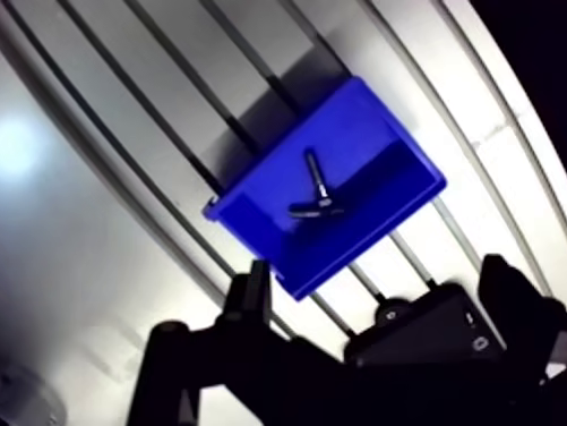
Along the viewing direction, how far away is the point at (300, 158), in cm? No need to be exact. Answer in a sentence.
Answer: From the viewpoint of this photo, the point at (300, 158) is 37 centimeters away.
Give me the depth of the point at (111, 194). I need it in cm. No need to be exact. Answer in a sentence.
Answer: The point at (111, 194) lies at roughly 39 centimeters from the camera.
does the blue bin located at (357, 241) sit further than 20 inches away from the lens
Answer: no
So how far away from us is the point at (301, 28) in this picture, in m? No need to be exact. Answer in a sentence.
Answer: The z-distance from the camera to the point at (301, 28) is 0.34 meters.
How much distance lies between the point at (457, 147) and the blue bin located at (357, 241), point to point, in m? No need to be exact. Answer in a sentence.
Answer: The direct distance between the point at (457, 147) and the blue bin located at (357, 241) works out to 0.13 meters.
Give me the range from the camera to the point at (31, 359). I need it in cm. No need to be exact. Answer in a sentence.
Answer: The depth of the point at (31, 359) is 50 centimeters.
